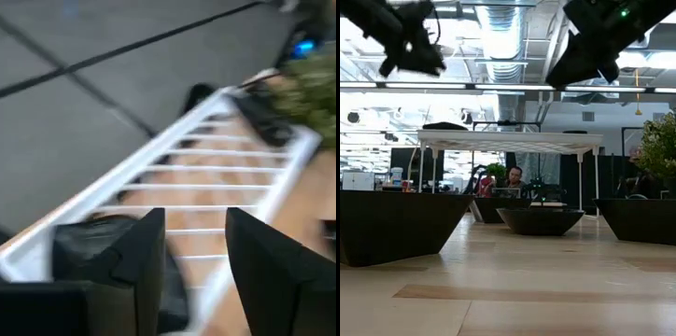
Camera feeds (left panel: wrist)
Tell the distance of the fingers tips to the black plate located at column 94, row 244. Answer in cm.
About 13.1 centimeters.

